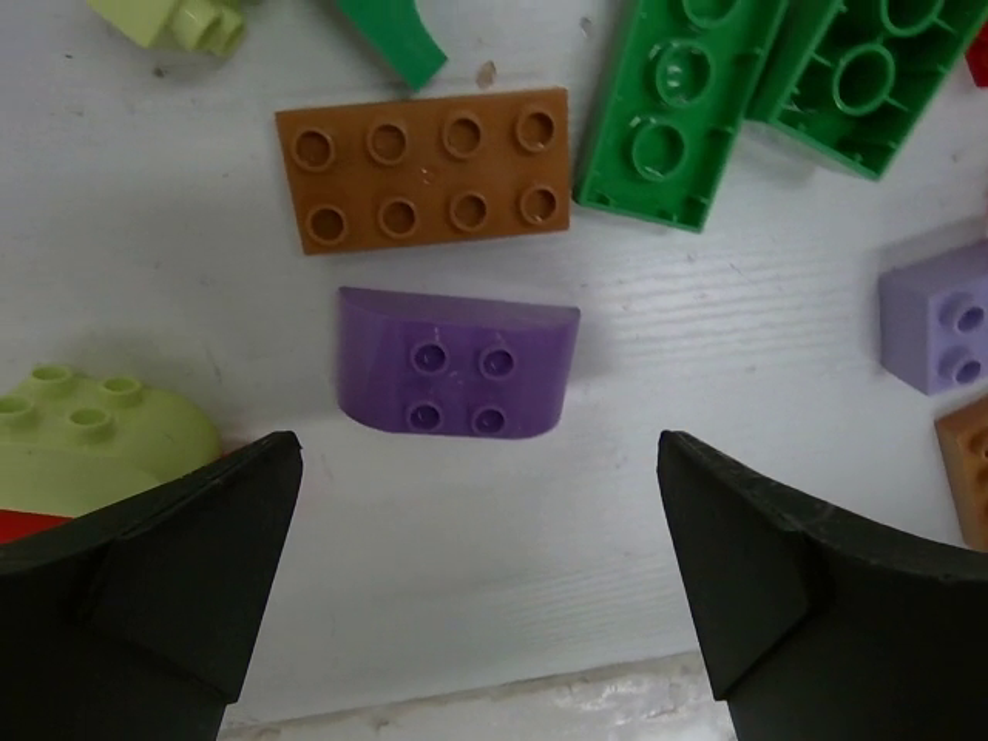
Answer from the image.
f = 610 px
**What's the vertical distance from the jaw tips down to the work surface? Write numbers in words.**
One inch.

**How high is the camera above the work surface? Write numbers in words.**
Six inches.

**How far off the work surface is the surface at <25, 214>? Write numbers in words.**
Zero inches.

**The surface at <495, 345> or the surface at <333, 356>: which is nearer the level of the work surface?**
The surface at <333, 356>.

